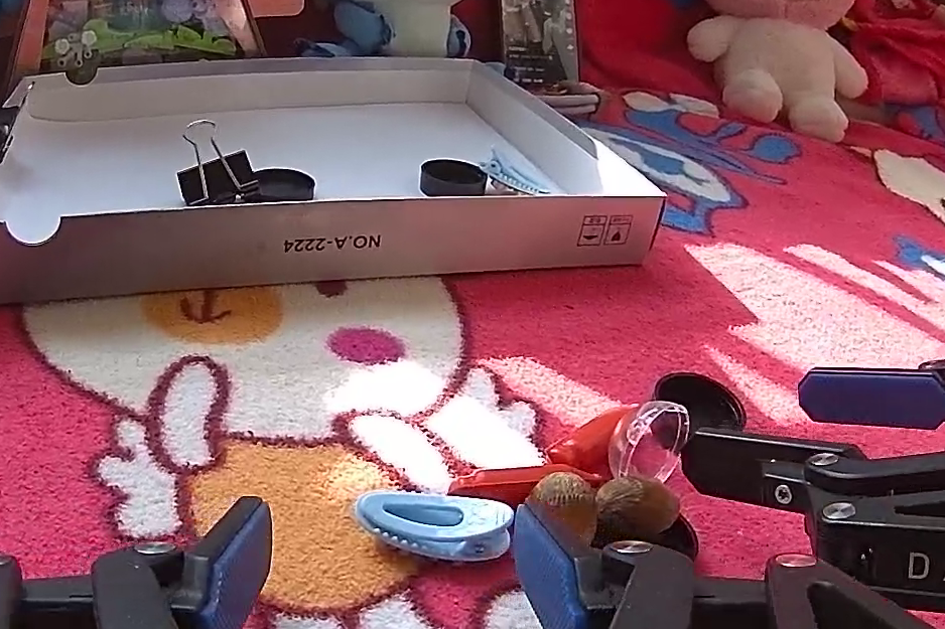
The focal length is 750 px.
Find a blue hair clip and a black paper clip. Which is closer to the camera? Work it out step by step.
Blue hair clip: pixel (429, 525), depth ≈ 18.3 cm
Black paper clip: pixel (222, 180), depth ≈ 33.1 cm
Depths: 18.3 < 33.1
Answer: blue hair clip
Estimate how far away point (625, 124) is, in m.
0.53
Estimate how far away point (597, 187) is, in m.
0.37
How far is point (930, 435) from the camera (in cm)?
24.6
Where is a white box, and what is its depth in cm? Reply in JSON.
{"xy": [88, 149], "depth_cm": 38.9}
